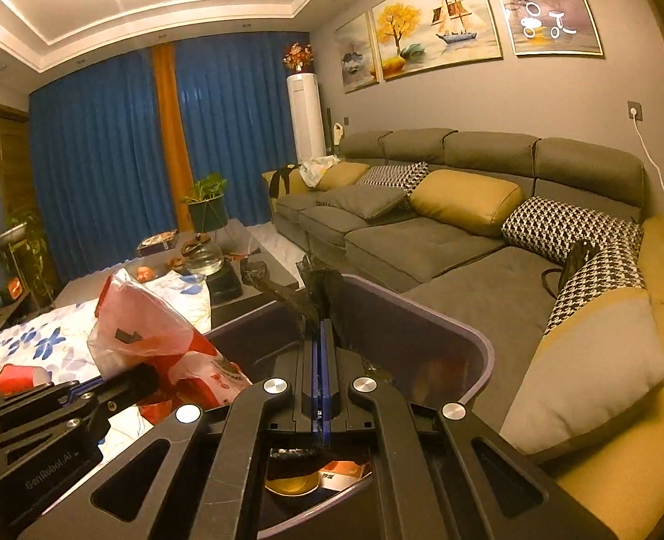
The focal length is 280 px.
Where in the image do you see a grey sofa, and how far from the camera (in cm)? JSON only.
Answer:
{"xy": [434, 236], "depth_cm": 131.7}

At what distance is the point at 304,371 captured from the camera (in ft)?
0.292

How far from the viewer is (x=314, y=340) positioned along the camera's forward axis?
0.107 metres

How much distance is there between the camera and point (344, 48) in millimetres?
2333

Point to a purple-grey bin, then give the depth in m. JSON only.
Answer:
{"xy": [466, 328], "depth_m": 0.207}

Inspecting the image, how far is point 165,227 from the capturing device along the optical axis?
2.782 m

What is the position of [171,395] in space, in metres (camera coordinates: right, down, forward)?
(-0.081, 0.065, 0.118)

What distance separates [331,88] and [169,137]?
192.4 centimetres

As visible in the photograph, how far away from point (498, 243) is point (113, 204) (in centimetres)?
346.0

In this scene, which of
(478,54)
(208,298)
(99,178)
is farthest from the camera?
(99,178)

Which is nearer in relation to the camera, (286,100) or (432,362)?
(432,362)

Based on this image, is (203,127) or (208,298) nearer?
(208,298)

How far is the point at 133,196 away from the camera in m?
2.490

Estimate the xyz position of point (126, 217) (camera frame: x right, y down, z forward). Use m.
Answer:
(-2.271, -0.573, 2.510)

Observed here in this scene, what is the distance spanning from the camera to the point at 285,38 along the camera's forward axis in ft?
8.660

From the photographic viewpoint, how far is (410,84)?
1880 millimetres

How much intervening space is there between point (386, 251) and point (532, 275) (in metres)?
0.653

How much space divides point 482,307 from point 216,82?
3313 mm

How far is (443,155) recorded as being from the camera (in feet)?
5.425
